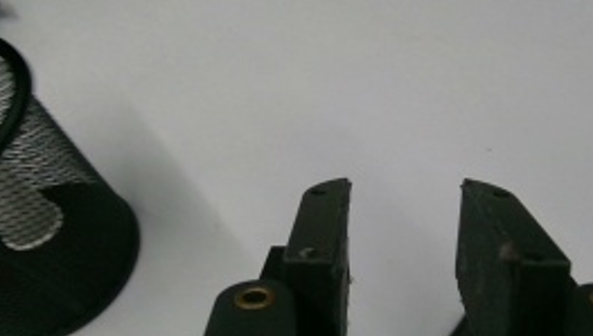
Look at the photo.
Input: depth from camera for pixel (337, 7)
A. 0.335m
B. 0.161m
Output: A. 0.335m
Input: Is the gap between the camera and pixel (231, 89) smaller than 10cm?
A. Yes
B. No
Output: B. No
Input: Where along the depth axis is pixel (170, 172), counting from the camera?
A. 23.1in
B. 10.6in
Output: B. 10.6in
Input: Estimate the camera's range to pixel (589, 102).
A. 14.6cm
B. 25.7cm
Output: B. 25.7cm
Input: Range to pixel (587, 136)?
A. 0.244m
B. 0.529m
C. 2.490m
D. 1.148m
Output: A. 0.244m
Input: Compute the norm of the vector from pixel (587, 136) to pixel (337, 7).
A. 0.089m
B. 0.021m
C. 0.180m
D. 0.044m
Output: C. 0.180m
